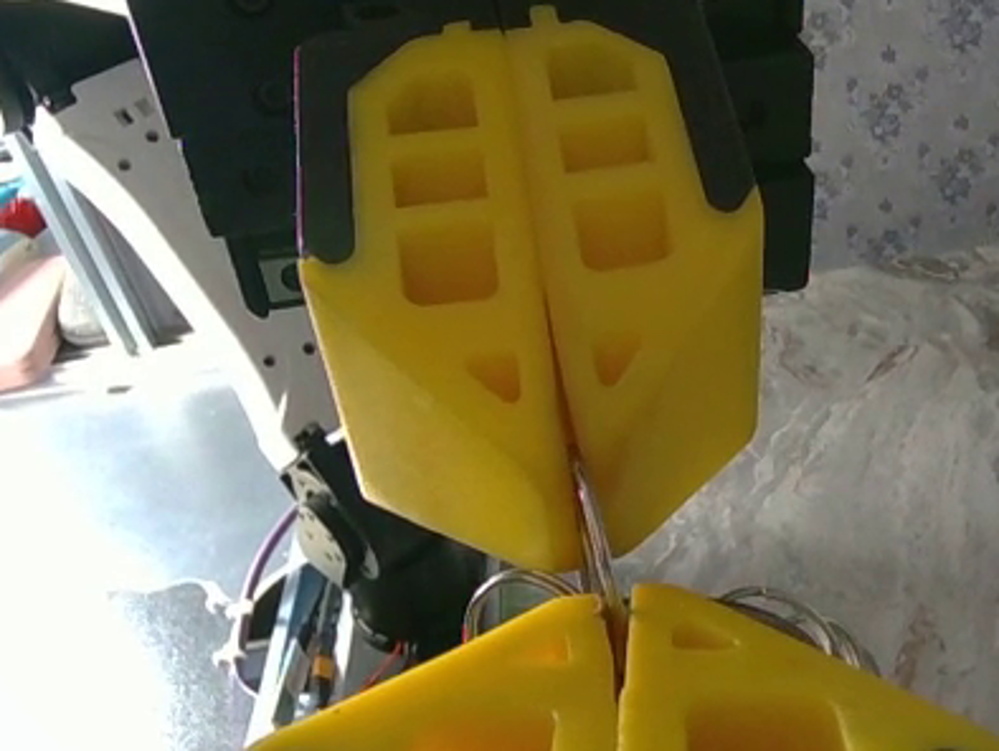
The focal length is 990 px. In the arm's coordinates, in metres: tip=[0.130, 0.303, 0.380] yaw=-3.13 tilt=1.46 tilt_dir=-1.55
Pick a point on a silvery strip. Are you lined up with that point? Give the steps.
Silvery strip: pixel (586, 518)
Going straight down, the gripper lands: below the picture
Error right in the picture ≈ -0.002 m
Error up in the picture ≈ 0.007 m
Picture right, in the arm's axes = (cos(yaw), sin(yaw)) = (cos(-3.13), sin(-3.13)) = (-1.000, -0.012)
Picture up, in the arm's axes = (-sin(yaw), cos(yaw)) = (0.012, -1.000)
Move = error right × picture right + error up × picture up = -0.002 × (-1.000, -0.012) + 0.007 × (0.012, -1.000) = (0.002, -0.007) m
Goal = tip + move = (0.130, 0.303) + (0.002, -0.007) = (0.132, 0.296) m
Distance to move = √(0.002² + (-0.007)²) = 0.007 m
Lined up (within 0.02 m)? 0.007 < 0.02, so yes
